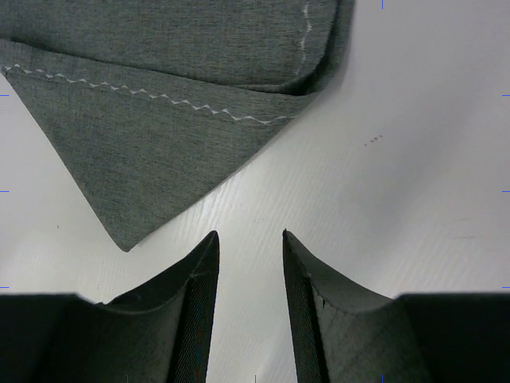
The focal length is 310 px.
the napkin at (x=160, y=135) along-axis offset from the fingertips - 14.3 centimetres.
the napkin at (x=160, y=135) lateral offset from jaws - 8.2 centimetres left.
